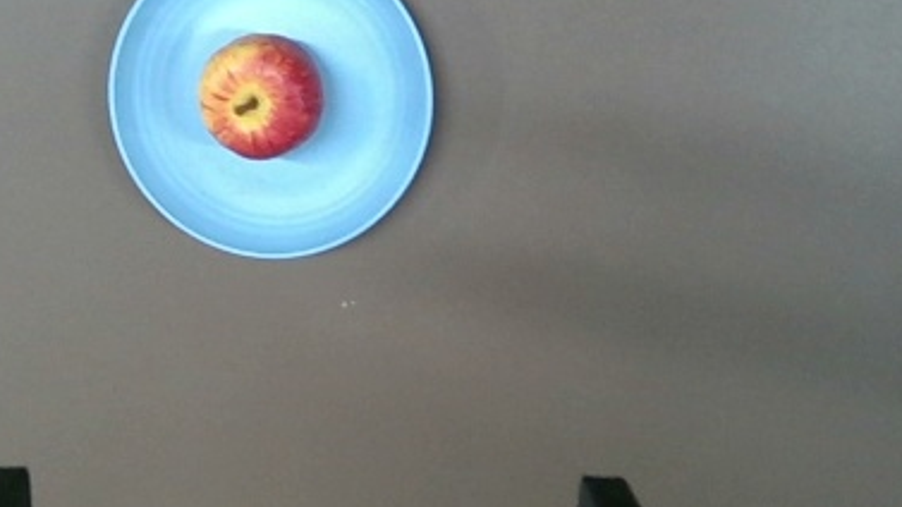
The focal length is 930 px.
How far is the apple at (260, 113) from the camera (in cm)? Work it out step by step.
Physical size ≈ 7.2 cm
Edge pixels: (260, 34), (260, 159)
Apparent size = 159 − 34 = 125 px
Distance from the camera = focal length × physical size / apparent size = 930 × 7.2 / 125 = 53.6 cm
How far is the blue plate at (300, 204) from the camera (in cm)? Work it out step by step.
Physical size ≈ 19.9 cm
Edge pixels: (111, 95), (431, 95)
Apparent size = 431 − 111 = 320 px
Distance from the camera = focal length × physical size / apparent size = 930 × 19.9 / 320 = 57.8 cm
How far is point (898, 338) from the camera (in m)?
0.596
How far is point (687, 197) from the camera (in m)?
0.588
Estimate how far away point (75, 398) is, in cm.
64.4
